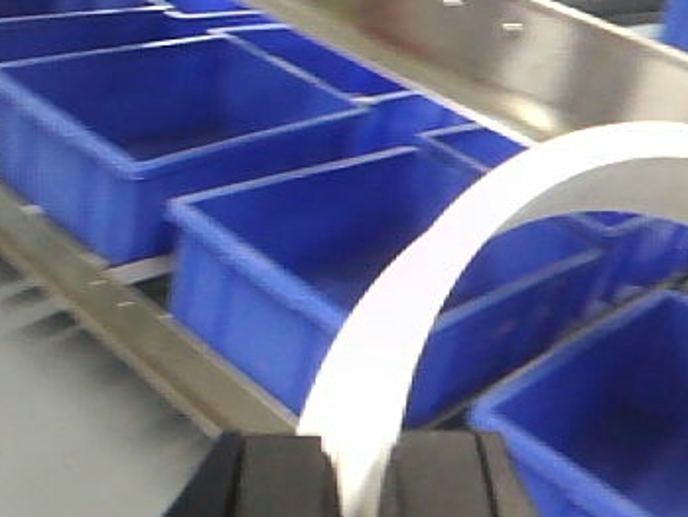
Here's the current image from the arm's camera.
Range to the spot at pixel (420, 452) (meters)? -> The spot at pixel (420, 452) sits about 0.106 metres away.
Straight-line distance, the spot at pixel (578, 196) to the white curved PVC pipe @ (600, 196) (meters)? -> It's about 0.007 metres.
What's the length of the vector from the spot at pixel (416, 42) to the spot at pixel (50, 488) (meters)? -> Roughly 1.000 metres in a straight line.
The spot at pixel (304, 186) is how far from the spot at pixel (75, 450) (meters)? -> About 0.580 metres, straight-line.
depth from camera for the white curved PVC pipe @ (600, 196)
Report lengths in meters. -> Maybe 0.169 metres.
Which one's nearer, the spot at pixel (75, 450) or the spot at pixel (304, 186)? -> Pretty sure it's the spot at pixel (304, 186).
